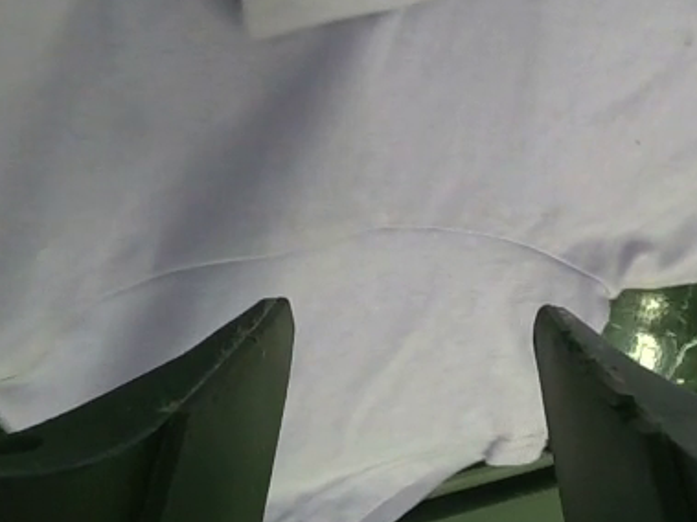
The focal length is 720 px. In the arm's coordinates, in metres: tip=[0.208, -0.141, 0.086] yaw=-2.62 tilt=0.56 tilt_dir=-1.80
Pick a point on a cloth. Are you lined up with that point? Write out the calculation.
Cloth: pixel (650, 30)
Going straight down, the gripper lands at: (317, 184)
Offset right in the image: about 0.111 m
Offset up in the image: about 0.037 m
Image right, in the arm's axes = (cos(yaw), sin(yaw)) = (cos(-2.62), sin(-2.62)) = (-0.867, -0.498)
Image up, in the arm's axes = (-sin(yaw), cos(yaw)) = (0.498, -0.867)
Move = offset right * image right + offset up * image up = 0.111 * (-0.867, -0.498) + 0.037 * (0.498, -0.867) = (-0.078, -0.087) m
New position = tip + move = (0.208, -0.141) + (-0.078, -0.087) = (0.130, -0.228) m
Distance to move = sqrt((-0.078)^2 + (-0.087)^2) = 0.117 m
Lined up (within 0.02 m)? 0.117 >= 0.02, so no
